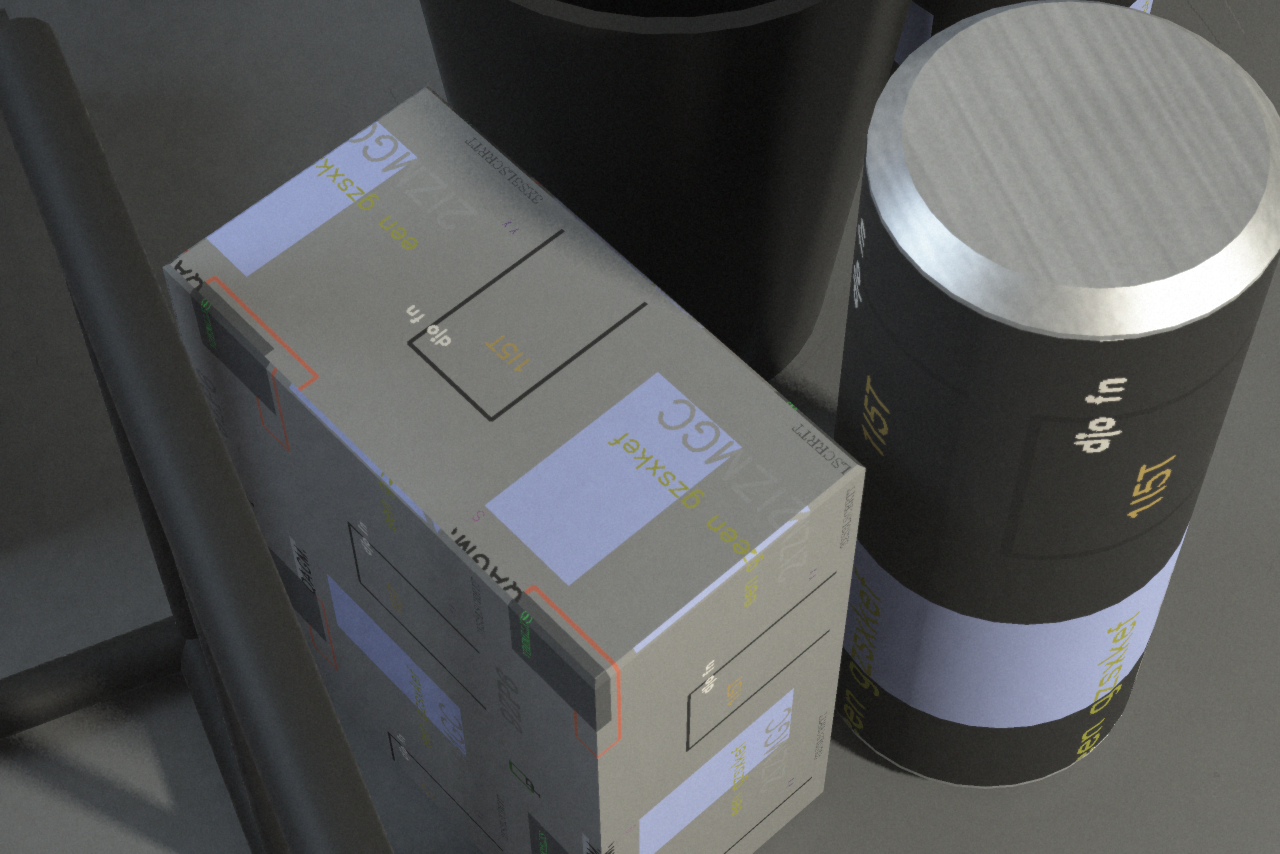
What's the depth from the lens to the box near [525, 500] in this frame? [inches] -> 13.1 inches.
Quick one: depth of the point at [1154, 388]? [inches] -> 12.6 inches.
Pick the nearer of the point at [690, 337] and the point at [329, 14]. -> The point at [690, 337].
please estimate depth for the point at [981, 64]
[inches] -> 12.8 inches.
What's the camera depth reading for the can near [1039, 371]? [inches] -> 12.4 inches.
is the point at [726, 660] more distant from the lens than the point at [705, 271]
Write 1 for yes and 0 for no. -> 0
